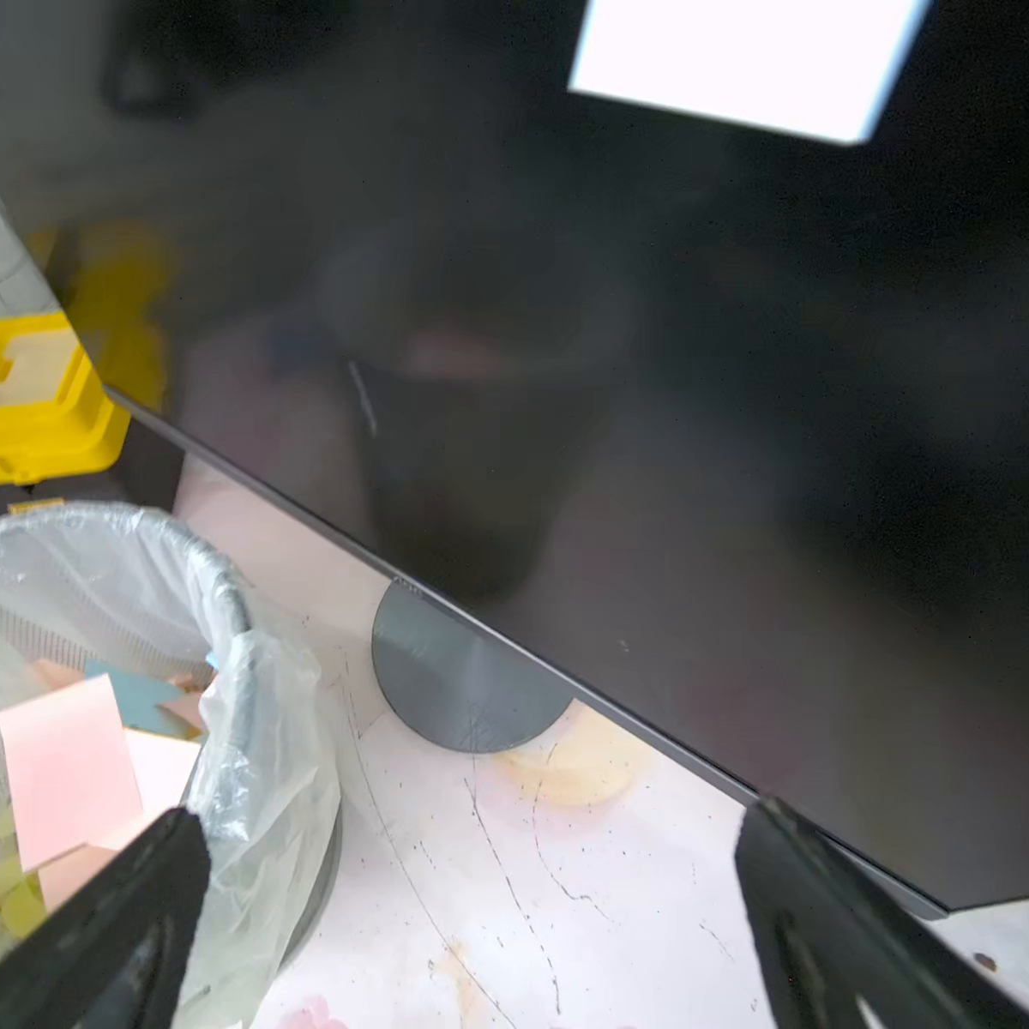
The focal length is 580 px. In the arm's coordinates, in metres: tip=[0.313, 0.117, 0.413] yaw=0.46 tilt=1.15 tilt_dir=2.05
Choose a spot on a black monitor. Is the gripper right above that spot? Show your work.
Black monitor: at (818, 416)
Going straight down, the gripper lands at: (485, 967)
Gap right in the picture ~ 0.092 m
Gap up in the picture ~ 0.094 m
Picture right, in the arm's axes = (cos(yaw), sin(yaw)) = (cos(0.46), sin(0.46)) = (0.896, 0.444)
Picture up, in the arm's axes = (-sin(yaw), cos(yaw)) = (-0.444, 0.896)
Move = gap right * picture right + gap up * picture up = 0.092 * (0.896, 0.444) + 0.094 * (-0.444, 0.896) = (0.041, 0.125) m
Goal = tip + move = (0.313, 0.117) + (0.041, 0.125) = (0.354, 0.242) m
Distance to move = sqrt(0.041**2 + 0.125**2) = 0.132 m
Lined up (within 0.02 m)? 0.132 >= 0.02, so no
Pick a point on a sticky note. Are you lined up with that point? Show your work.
Sticky note: at (75, 795)
Going straight down, the gripper lands at: (485, 967)
Gap right in the picture ~ -0.205 m
Gap up in the picture ~ 0.054 m
Picture right, in the arm's axes = (cos(yaw), sin(yaw)) = (cos(0.46), sin(0.46)) = (0.896, 0.444)
Picture up, in the arm's axes = (-sin(yaw), cos(yaw)) = (-0.444, 0.896)
Move = gap right * picture right + gap up * picture up = -0.205 * (0.896, 0.444) + 0.054 * (-0.444, 0.896) = (-0.208, -0.043) m
Goal = tip + move = (0.313, 0.117) + (-0.208, -0.043) = (0.105, 0.074) m
Distance to move = sqrt((-0.208)**2 + (-0.043)**2) = 0.212 m
Lined up (within 0.02 m)? 0.212 >= 0.02, so no
